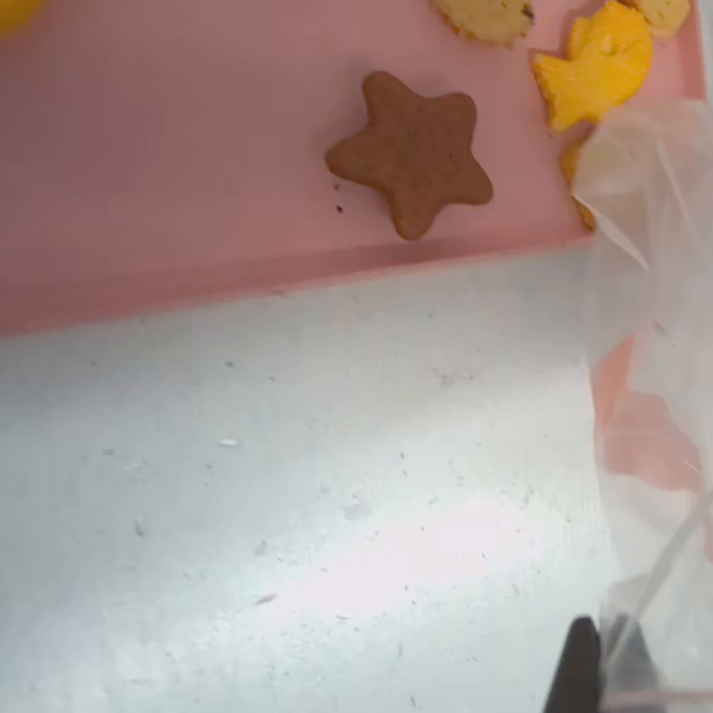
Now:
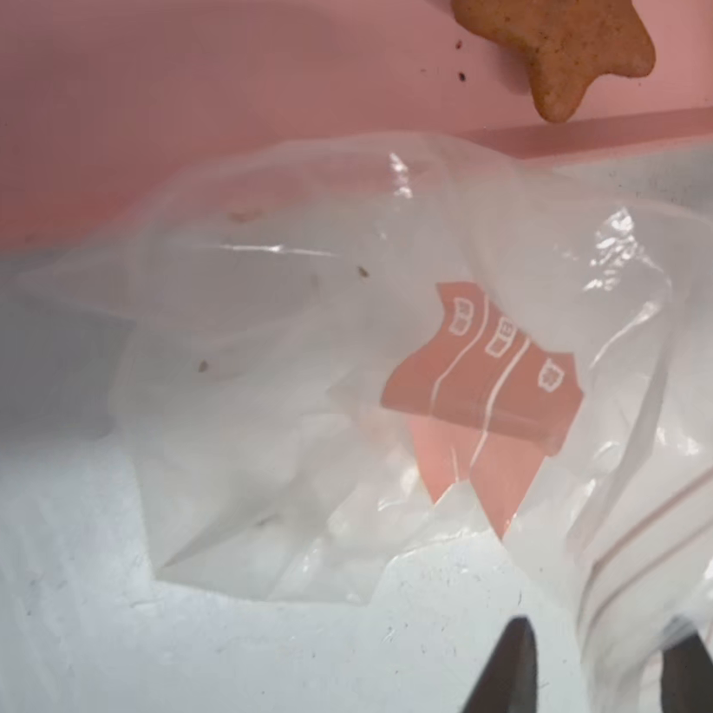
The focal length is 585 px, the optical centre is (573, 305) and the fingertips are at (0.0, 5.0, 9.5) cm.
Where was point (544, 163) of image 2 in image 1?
[402, 270]
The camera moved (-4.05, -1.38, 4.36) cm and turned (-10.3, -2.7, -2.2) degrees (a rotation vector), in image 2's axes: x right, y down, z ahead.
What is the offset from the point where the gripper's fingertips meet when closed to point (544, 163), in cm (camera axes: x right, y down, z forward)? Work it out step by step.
In image 1: (402, 270)
Lens distortion: small
Corrected for the turn = (402, 270) rotated by (10.3, 2.7, 2.2) degrees = (431, 157)
Shift in x = 431 - 544 = -113 px
Pixels from centre = 431 - 573 = -142 px
Depth = (focal length × move right - pixels from centre × move ahead) / shift = (585 × (-4.05) - (-142) × 4.36) / (-113) = (-2369.25 - (-619.12)) / (-113) = -1750.13 / (-113) = 15.5 cm
Right of the camera ≈ -0.8 cm
Down from the camera ≈ -3.5 cm
From the fingertips = (right, down, depth) - fingertips = (-0.8, -3.5, 15.5) - (0.0, 5.0, 9.5) = (-0.8, -8.5, 6.0) cm
Between the fingers? no
